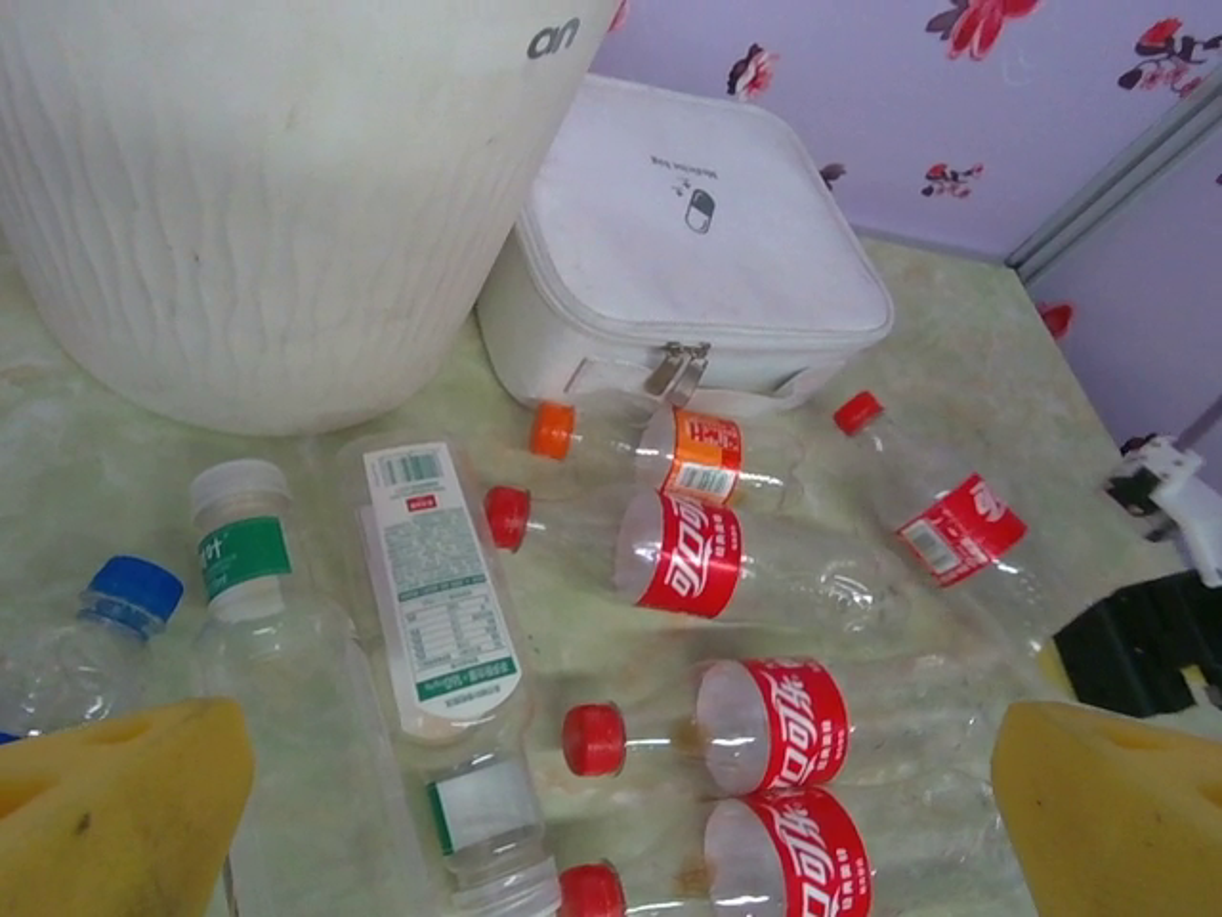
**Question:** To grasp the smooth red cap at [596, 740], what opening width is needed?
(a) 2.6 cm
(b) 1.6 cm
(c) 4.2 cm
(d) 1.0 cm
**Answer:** (a) 2.6 cm

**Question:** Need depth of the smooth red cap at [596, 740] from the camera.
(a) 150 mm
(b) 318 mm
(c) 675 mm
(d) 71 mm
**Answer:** (b) 318 mm

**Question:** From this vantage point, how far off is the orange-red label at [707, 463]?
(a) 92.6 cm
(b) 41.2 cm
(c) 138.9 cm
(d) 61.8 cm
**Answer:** (b) 41.2 cm

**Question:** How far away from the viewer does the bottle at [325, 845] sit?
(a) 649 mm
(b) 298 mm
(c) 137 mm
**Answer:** (b) 298 mm

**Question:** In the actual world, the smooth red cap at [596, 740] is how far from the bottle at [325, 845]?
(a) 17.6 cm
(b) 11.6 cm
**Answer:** (b) 11.6 cm

